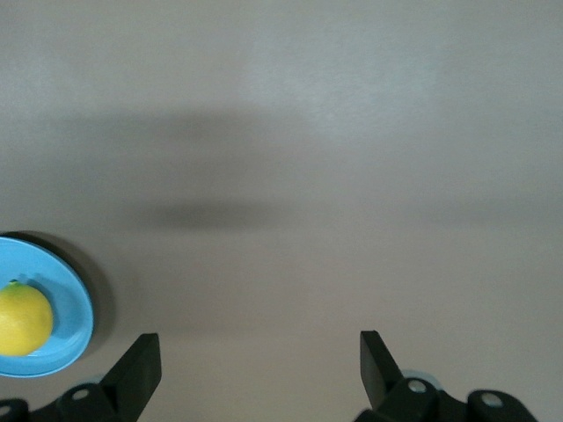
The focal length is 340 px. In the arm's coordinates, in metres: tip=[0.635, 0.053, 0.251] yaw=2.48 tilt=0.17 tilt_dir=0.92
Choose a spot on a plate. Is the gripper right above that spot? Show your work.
Plate: pixel (76, 309)
Going straight down, the gripper lands at: (271, 201)
Gap right in the picture ≈ -0.254 m
Gap up in the picture ≈ -0.137 m
Picture right, in the arm's axes = (cos(yaw), sin(yaw)) = (cos(2.48), sin(2.48)) = (-0.789, 0.614)
Picture up, in the arm's axes = (-sin(yaw), cos(yaw)) = (-0.614, -0.789)
Move = gap right * picture right + gap up * picture up = -0.254 * (-0.789, 0.614) + (-0.137) * (-0.614, -0.789) = (0.285, -0.048) m
Target = tip + move = (0.635, 0.053) + (0.285, -0.048) = (0.920, 0.005) m
Length of the move = sqrt(0.285^2 + (-0.048)^2) = 0.289 m
Lined up (within 0.02 m)? 0.289 >= 0.02, so no
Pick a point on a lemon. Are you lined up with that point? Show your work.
Lemon: pixel (21, 320)
Going straight down, the gripper lands at: (271, 201)
Gap right in the picture ≈ -0.288 m
Gap up in the picture ≈ -0.123 m
Picture right, in the arm's axes = (cos(yaw), sin(yaw)) = (cos(2.48), sin(2.48)) = (-0.789, 0.614)
Picture up, in the arm's axes = (-sin(yaw), cos(yaw)) = (-0.614, -0.789)
Move = gap right * picture right + gap up * picture up = -0.288 * (-0.789, 0.614) + (-0.123) * (-0.614, -0.789) = (0.303, -0.080) m
Target = tip + move = (0.635, 0.053) + (0.303, -0.080) = (0.938, -0.027) m
Length of the move = sqrt(0.303^2 + (-0.080)^2) = 0.313 m
Lined up (within 0.02 m)? 0.313 >= 0.02, so no
